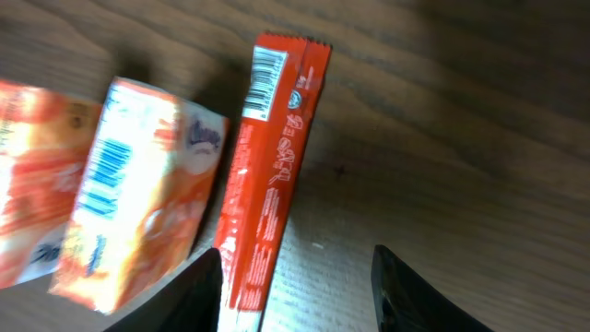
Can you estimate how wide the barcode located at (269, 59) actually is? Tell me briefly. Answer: The barcode located at (269, 59) measures 0.012 metres across.
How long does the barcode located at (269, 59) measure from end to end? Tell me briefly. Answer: End to end, the barcode located at (269, 59) spans about 0.032 metres.
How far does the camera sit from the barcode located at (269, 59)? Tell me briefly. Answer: Seen from the camera, the barcode located at (269, 59) lies at a depth of 0.131 metres.
